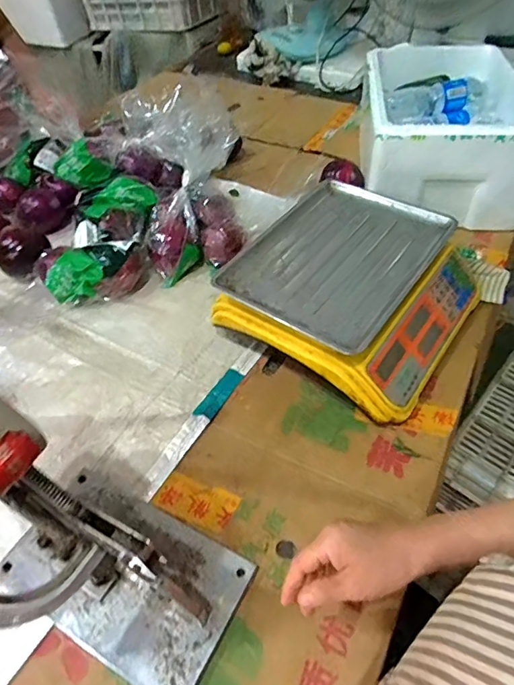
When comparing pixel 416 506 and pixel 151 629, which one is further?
pixel 416 506

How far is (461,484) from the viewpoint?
0.835 meters

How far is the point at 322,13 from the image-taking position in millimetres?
1130

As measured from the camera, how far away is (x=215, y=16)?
1312 mm

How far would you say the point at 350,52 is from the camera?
1.152 metres

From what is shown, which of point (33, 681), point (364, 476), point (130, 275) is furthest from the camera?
point (130, 275)

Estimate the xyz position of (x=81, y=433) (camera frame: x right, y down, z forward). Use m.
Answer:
(-0.241, 0.124, 0.636)

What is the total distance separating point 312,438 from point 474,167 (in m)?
0.512

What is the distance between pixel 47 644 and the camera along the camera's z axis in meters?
0.469

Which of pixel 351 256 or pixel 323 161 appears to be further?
pixel 323 161

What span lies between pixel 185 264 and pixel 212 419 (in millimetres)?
295

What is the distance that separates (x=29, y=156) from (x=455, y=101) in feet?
2.653

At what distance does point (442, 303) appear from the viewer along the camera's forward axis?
2.237 ft

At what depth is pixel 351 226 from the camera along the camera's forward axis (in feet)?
2.347

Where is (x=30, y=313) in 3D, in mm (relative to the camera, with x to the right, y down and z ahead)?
(-376, -49, 772)

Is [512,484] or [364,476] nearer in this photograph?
[364,476]

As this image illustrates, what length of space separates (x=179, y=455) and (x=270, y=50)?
103.5 cm

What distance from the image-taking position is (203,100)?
2.735 ft

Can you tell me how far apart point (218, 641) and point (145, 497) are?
0.600ft

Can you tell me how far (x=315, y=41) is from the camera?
3.729 ft

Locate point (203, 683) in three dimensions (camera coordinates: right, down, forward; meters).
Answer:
(-0.051, 0.325, 0.442)

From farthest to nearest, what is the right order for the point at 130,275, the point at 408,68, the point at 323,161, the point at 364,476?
1. the point at 323,161
2. the point at 408,68
3. the point at 130,275
4. the point at 364,476

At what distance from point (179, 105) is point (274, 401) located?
1.737ft
